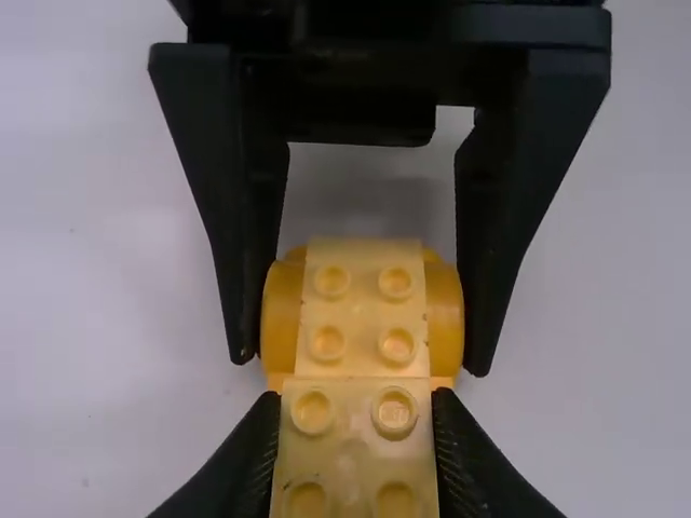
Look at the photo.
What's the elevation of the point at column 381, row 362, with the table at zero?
It's 4cm up.
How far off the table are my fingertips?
The tips are 4cm up.
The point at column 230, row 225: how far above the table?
Its height is 5cm.
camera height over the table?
The camera is at 14cm.
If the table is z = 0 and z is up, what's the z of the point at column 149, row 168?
It's 0cm up.
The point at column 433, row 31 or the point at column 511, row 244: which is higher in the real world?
It's the point at column 433, row 31.
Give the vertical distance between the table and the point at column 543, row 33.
Its height is 9cm.
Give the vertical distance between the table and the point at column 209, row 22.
Its height is 8cm.
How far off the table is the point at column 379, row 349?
Its height is 4cm.
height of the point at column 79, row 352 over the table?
It's 0cm up.
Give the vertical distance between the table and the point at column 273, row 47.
Its height is 8cm.
